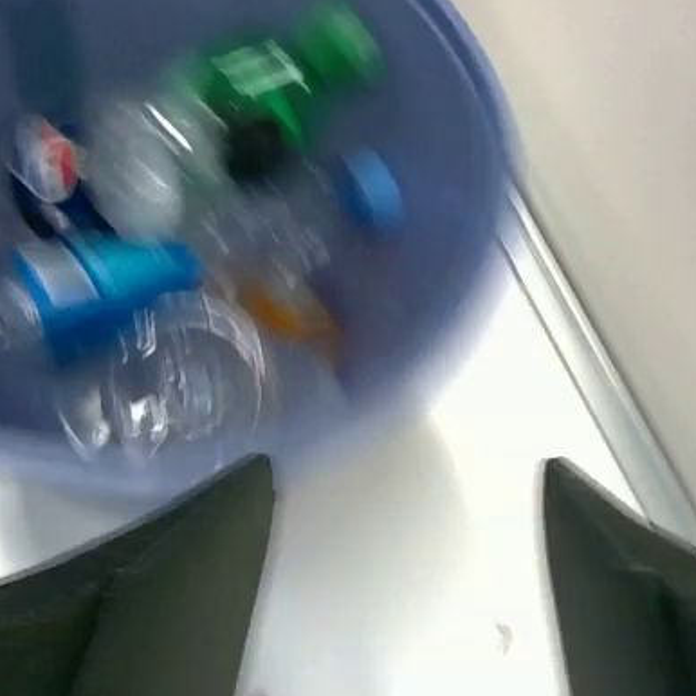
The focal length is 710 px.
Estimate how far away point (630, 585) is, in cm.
8.4
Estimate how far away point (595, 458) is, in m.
0.542
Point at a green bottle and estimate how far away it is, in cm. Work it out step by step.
Pixel: (265, 87)
Edges: (220, 119), (374, 40)
Apparent size = √((374 − 220)² + (119 − 40)²) = 173 px
Actual size ≈ 7.7 cm
Depth = focal length × actual size / apparent size = 710 × 7.7 / 173 = 31.6 cm
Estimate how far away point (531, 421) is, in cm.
53.6
